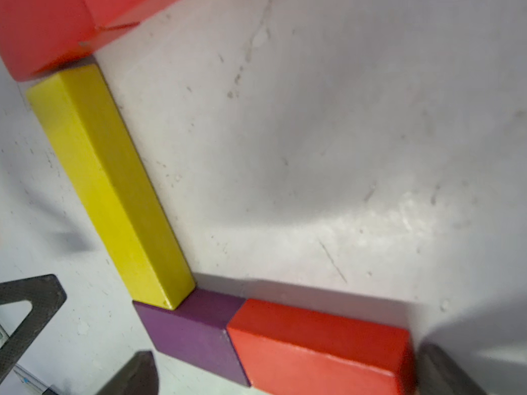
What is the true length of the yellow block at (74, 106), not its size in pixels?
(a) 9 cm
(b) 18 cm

a

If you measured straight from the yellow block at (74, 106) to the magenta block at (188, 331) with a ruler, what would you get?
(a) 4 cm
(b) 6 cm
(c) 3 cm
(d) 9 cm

d

